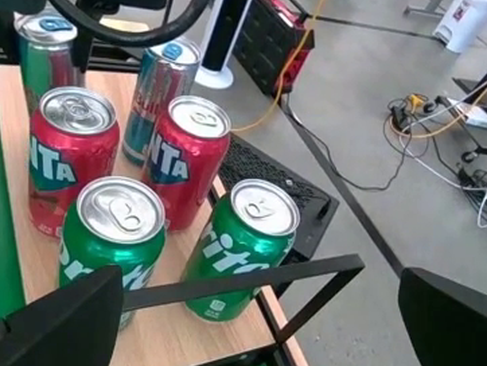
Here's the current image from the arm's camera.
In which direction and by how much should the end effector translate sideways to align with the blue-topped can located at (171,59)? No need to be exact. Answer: Left by 6 cm.
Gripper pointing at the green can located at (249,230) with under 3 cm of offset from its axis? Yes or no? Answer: No.
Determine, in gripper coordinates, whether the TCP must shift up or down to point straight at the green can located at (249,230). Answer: Down.
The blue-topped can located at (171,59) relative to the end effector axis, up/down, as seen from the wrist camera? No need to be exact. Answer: Up by 4 cm.
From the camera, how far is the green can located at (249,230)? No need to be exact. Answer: 30 cm.
